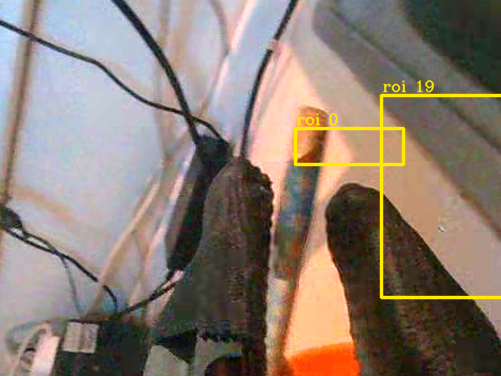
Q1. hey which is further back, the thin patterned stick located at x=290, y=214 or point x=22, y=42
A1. Point x=22, y=42.

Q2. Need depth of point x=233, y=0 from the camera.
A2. Approximately 14.8 inches.

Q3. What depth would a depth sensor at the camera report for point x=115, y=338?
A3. Approximately 20.8 inches.

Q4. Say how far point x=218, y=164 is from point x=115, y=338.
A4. Approximately 10.2 inches.

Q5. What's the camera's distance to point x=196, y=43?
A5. Approximately 15.2 inches.

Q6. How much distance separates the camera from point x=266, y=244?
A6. Approximately 3.3 inches.

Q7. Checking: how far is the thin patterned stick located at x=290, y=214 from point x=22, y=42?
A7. Approximately 13.4 inches.

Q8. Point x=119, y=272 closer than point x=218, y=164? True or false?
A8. False.

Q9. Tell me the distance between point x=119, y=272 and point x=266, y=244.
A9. Approximately 18.9 inches.

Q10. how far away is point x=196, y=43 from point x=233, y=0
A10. Approximately 1.9 inches.

